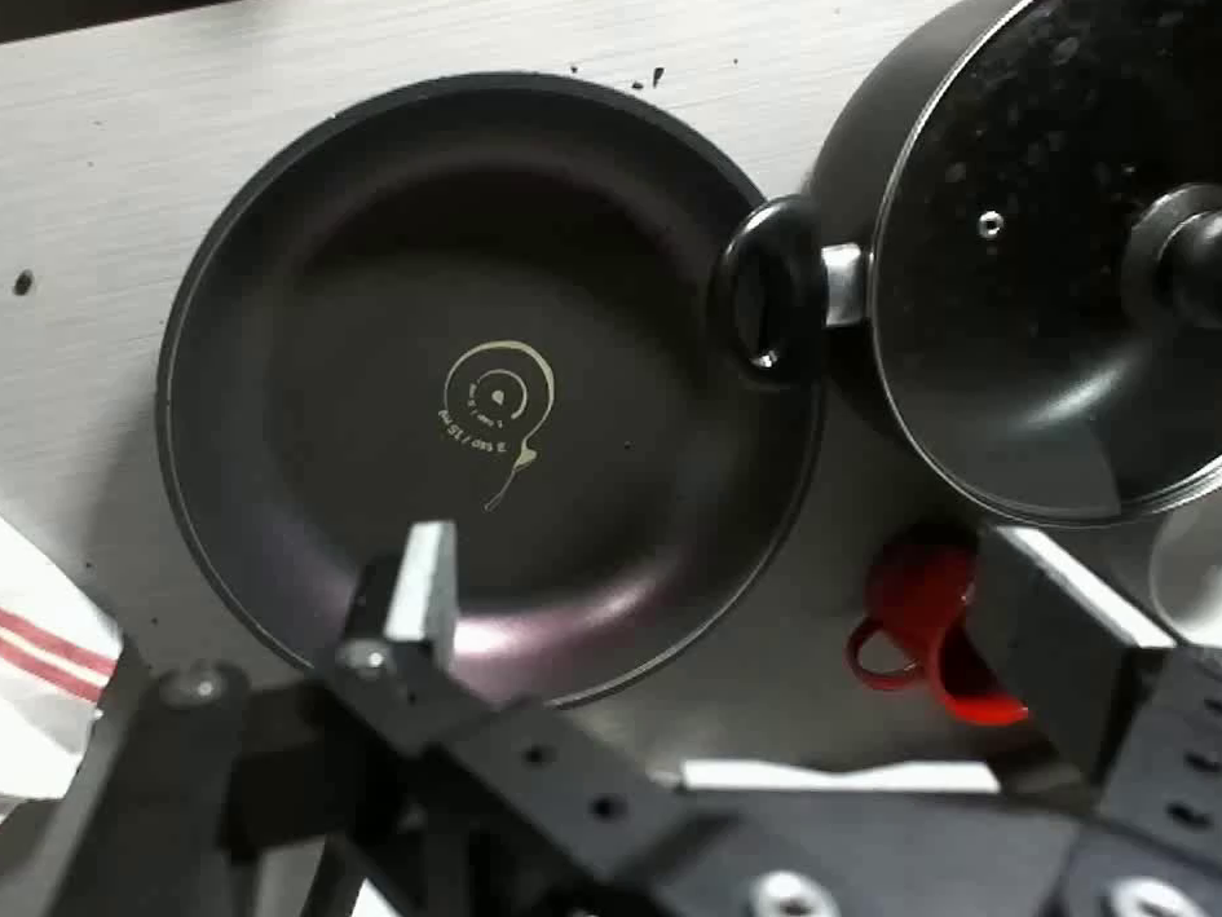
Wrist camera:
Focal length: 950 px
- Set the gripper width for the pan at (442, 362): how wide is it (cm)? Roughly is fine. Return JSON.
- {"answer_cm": 30}
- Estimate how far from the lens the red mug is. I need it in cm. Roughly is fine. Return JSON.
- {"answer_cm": 50}
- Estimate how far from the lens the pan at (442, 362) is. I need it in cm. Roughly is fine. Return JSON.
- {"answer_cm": 48}
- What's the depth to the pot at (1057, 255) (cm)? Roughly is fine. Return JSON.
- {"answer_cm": 40}
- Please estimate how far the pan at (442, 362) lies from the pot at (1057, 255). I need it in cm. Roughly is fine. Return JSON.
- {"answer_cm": 28}
